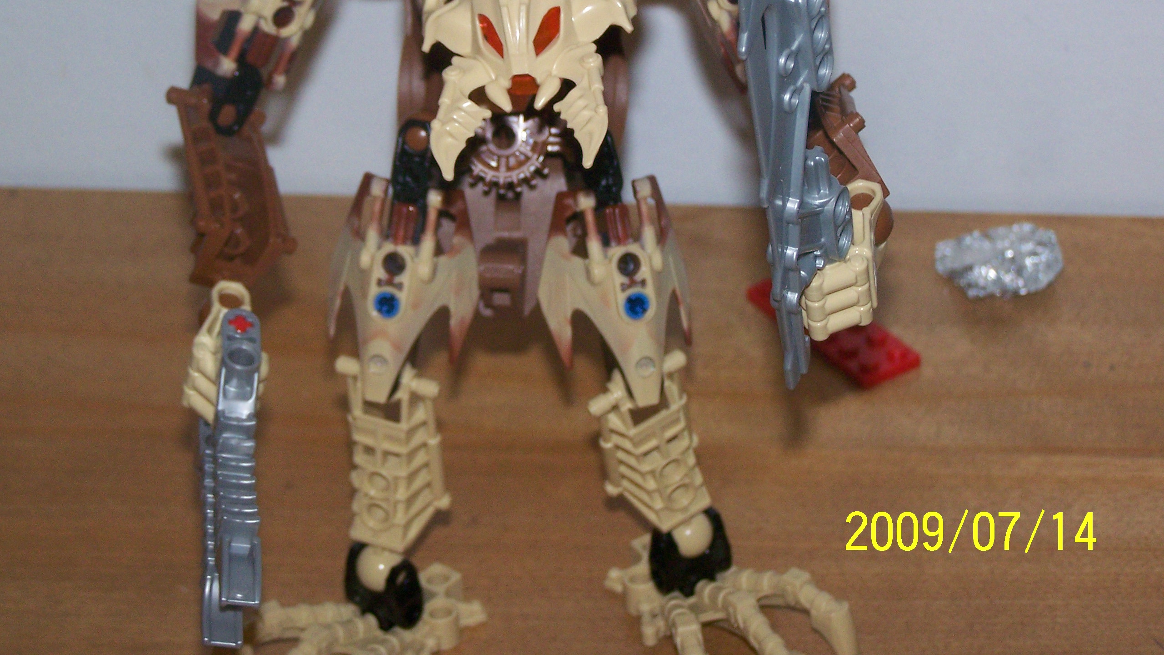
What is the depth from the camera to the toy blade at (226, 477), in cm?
68.6
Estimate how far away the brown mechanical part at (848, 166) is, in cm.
68.2
